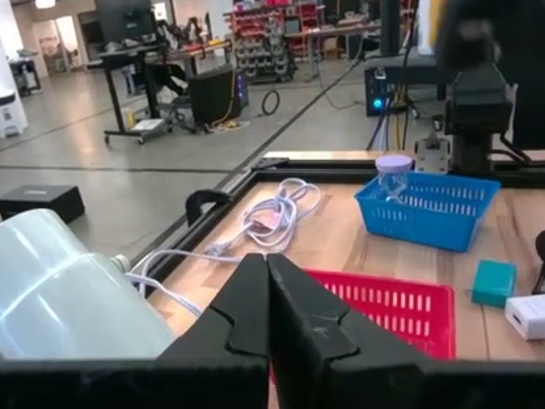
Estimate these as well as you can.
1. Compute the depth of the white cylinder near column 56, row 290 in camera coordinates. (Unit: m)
0.275 m
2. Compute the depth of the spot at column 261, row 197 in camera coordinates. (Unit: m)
0.739 m
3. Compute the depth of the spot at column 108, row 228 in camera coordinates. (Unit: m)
2.591 m
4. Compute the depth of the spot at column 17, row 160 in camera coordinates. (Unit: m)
4.158 m
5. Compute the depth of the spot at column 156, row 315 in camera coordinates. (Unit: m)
0.321 m
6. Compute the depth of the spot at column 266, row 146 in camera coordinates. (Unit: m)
3.704 m
